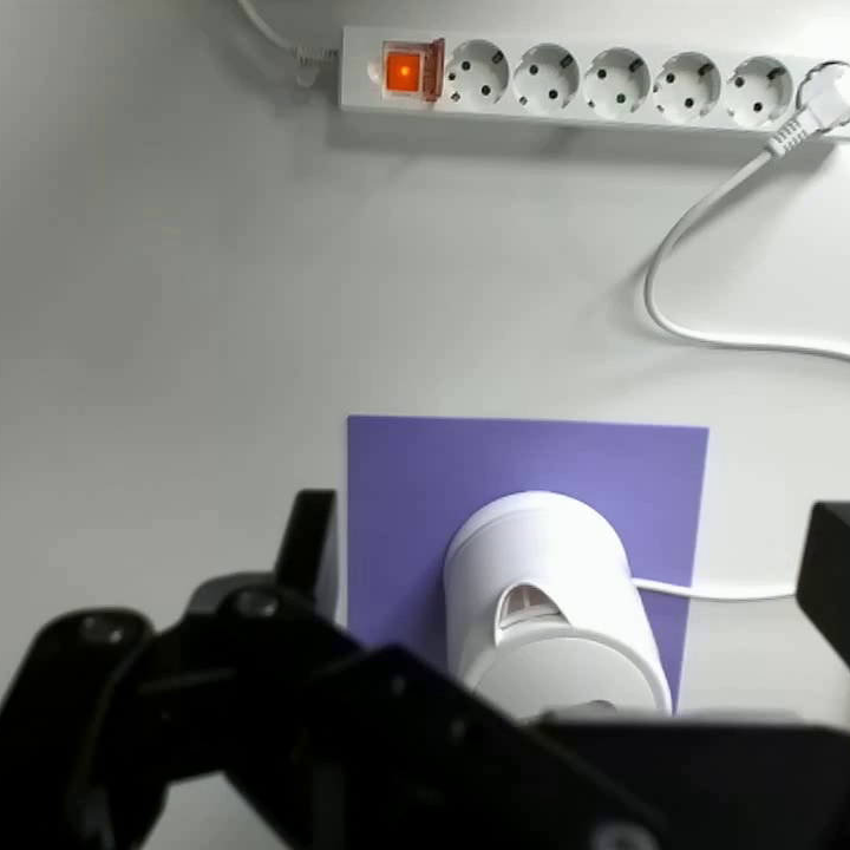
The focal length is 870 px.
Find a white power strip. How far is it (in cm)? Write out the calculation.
Location: (478, 74)
Endpoints: (339, 66), (795, 96)
Apparent size = √((795 − 339)² + (96 − 66)²) = 457 px
Actual size ≈ 27.8 cm
Depth = focal length × actual size ÷ apparent size = 870 × 27.8 ÷ 457 = 52.9 cm
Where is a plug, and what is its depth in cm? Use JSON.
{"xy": [829, 96], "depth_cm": 51.1}
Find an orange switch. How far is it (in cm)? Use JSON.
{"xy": [404, 63], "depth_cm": 52.9}
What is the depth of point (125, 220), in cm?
59.5
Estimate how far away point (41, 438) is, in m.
0.645
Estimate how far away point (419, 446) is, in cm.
63.0
